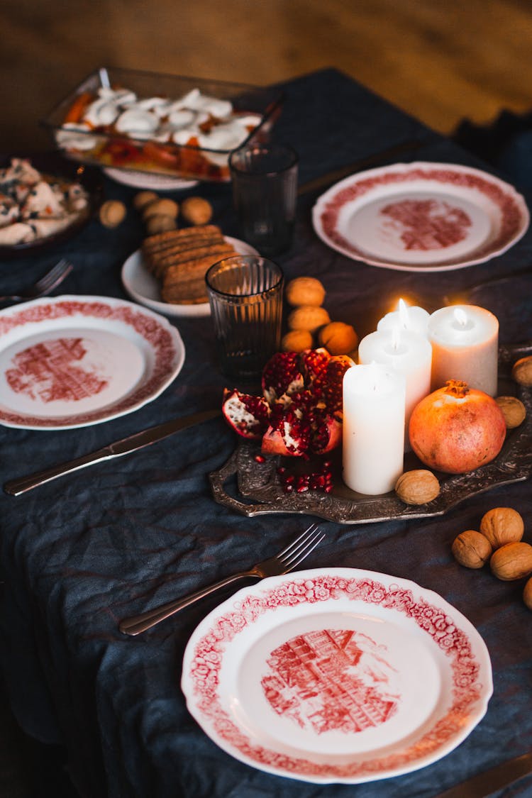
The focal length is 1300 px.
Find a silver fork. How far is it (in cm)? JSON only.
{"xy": [255, 572], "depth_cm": 107.8}
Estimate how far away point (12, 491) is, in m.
1.191
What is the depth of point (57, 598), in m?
1.102
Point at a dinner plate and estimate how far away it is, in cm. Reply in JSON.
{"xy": [337, 676], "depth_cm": 99.6}
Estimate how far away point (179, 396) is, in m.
1.305
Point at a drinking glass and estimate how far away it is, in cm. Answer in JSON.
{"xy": [245, 312], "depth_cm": 128.1}
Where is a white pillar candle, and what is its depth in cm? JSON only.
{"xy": [373, 428], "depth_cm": 109.9}
